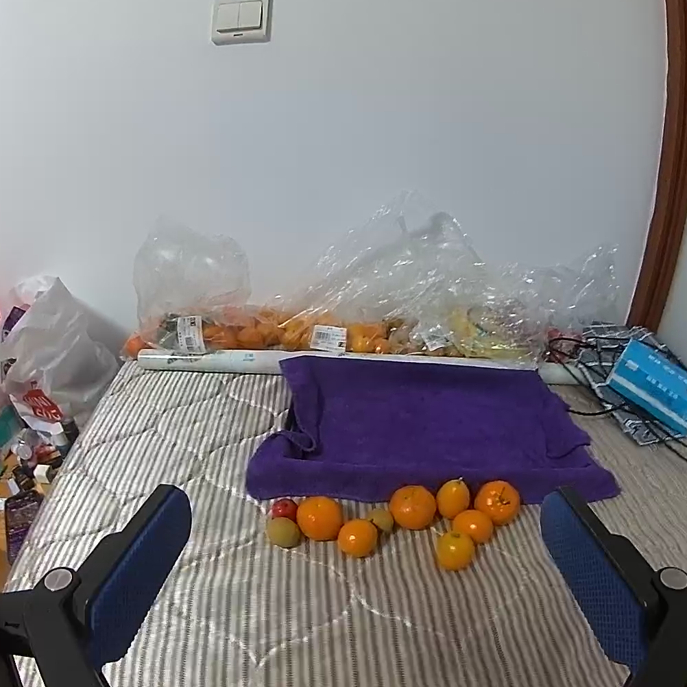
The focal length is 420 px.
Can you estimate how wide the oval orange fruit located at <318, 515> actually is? ~4.0 centimeters.
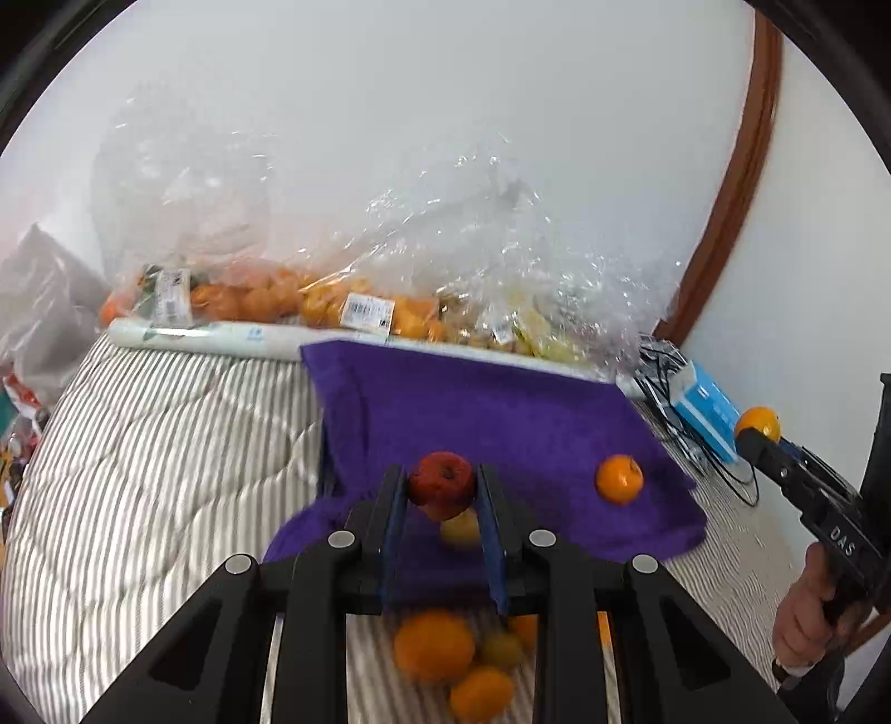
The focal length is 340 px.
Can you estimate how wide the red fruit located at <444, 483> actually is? ~2.2 centimeters.
